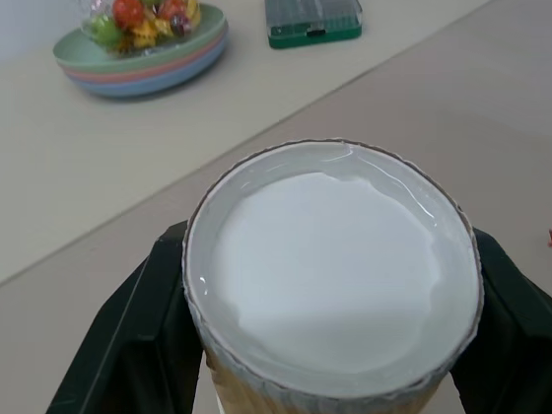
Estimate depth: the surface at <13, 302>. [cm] 25.2
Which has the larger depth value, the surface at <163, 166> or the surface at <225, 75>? surface at <225, 75>
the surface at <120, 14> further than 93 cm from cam No
